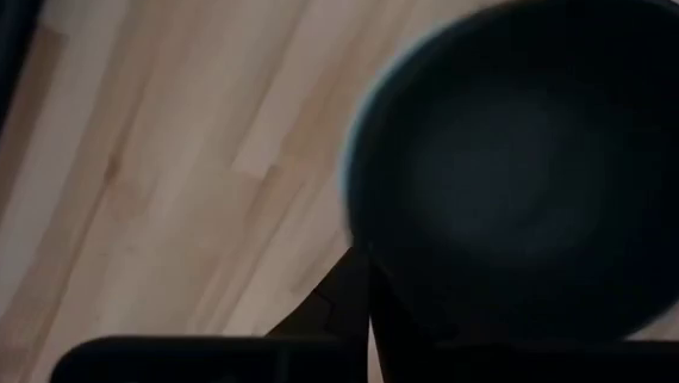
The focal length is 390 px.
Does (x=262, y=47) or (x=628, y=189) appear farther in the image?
(x=262, y=47)

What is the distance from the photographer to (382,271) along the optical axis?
0.08 m

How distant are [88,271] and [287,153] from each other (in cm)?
15.4

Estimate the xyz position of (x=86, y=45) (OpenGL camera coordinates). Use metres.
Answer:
(-0.141, 0.081, -0.215)

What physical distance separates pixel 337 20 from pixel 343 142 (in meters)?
0.07

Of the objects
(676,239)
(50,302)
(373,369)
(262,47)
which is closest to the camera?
(676,239)

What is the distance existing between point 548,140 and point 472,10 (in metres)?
0.11

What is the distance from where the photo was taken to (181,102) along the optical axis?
0.753 ft

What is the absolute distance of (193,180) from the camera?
244 millimetres

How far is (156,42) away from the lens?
0.22 metres

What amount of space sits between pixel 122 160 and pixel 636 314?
27.5 cm

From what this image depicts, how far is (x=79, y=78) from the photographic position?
219mm

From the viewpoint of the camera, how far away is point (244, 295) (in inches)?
10.68

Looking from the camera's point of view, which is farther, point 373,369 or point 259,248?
point 373,369

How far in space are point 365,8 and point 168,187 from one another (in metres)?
0.16

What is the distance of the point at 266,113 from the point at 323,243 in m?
0.10

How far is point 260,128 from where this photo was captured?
240 millimetres

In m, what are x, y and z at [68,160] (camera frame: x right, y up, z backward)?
(-0.164, 0.019, -0.231)

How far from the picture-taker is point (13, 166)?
8.98 inches

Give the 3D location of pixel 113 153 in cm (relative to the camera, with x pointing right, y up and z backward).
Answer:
(-13.7, 2.3, -23.3)

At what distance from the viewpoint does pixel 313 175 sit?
0.830 feet

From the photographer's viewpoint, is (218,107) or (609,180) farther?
(218,107)

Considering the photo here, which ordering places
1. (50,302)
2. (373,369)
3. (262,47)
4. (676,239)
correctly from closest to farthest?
(676,239)
(262,47)
(50,302)
(373,369)
